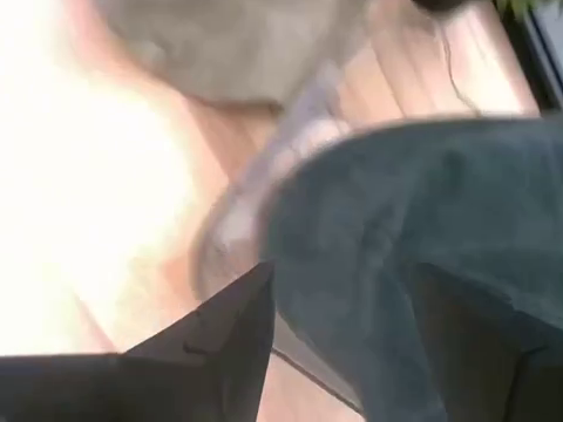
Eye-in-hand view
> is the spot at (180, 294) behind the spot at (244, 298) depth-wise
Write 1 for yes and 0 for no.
1
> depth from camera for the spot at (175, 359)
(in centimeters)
5.8 cm
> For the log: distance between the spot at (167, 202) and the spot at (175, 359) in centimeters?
20.1 cm
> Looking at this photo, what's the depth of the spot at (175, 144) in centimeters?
25.1 cm
